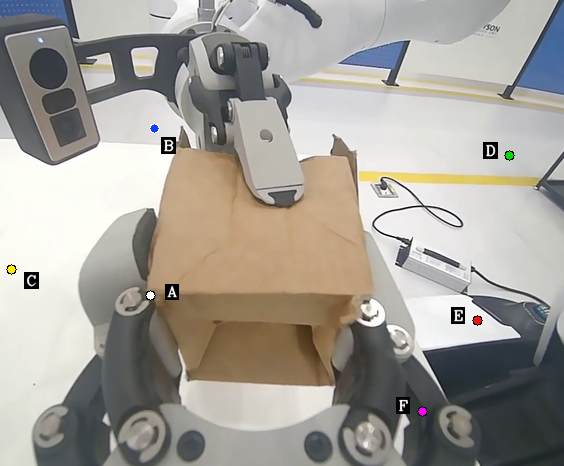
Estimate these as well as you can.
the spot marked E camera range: 68 cm
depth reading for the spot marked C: 29 cm
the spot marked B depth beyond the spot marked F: 171 cm
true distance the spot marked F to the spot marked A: 8 cm
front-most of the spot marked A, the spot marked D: the spot marked A
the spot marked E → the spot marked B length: 185 cm
